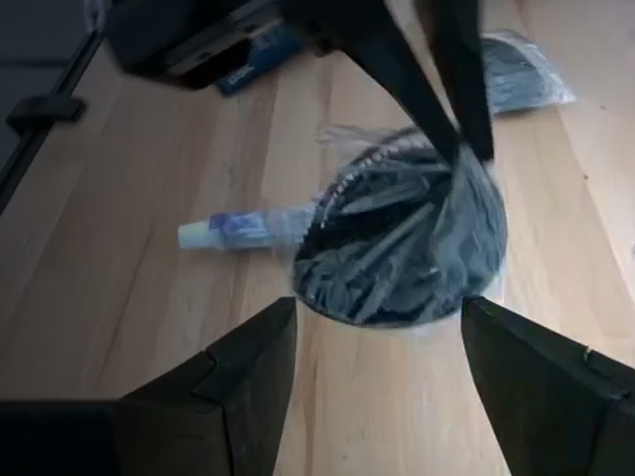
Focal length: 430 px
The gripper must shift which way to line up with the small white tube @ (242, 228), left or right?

Left.

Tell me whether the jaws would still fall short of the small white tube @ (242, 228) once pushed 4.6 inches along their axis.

Yes.

